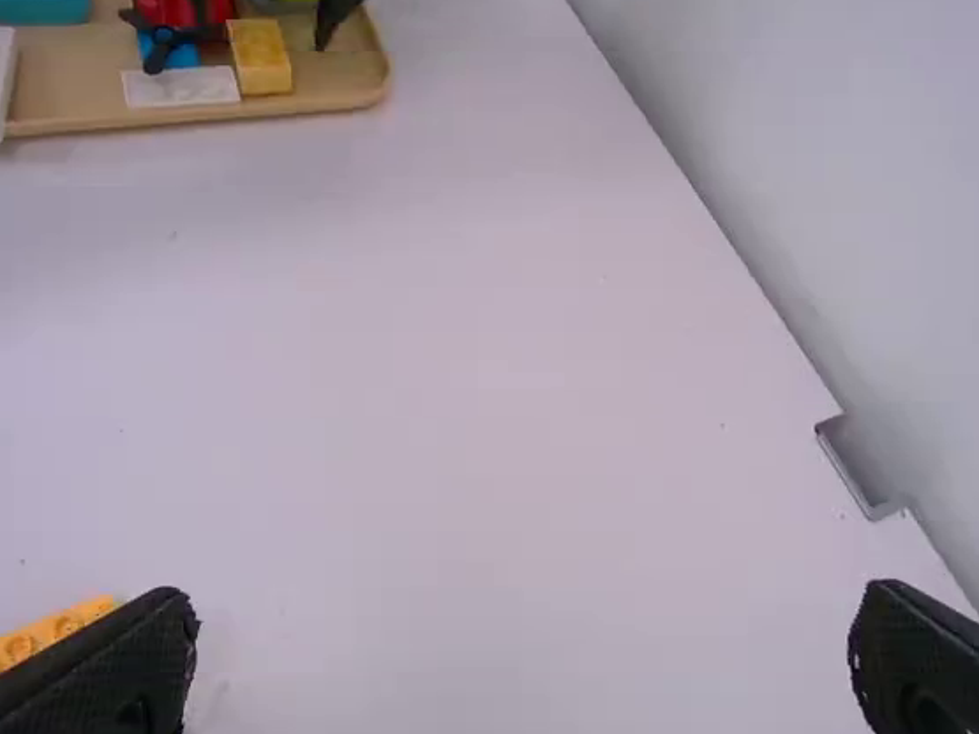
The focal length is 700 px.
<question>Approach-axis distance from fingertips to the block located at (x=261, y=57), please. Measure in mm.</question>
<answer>407</answer>
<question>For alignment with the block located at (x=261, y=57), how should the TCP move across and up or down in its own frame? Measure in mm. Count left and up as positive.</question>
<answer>(169, 61)</answer>
